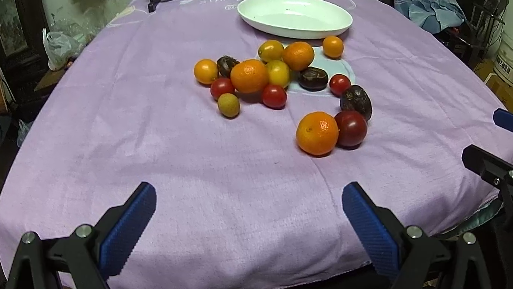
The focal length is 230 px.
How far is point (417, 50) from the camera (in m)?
0.39
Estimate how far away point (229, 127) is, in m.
0.26
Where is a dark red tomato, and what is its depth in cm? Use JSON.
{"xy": [352, 125], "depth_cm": 21.1}
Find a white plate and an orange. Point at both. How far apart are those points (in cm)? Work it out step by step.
White plate: pixel (280, 14), depth ≈ 50.4 cm
Orange: pixel (317, 134), depth ≈ 21.0 cm
Offset in the image plane ≈ 26.1 cm
Depth offset = 50.4 - 21.0 = 29.4 cm
Straight-line distance = sqrt(offset in the image plane^2 + depth offset^2) = sqrt(26.1^2 + 29.4^2) = 39.3 cm
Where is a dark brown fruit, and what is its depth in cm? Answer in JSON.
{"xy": [354, 99], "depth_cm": 23.3}
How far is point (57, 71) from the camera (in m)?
0.94
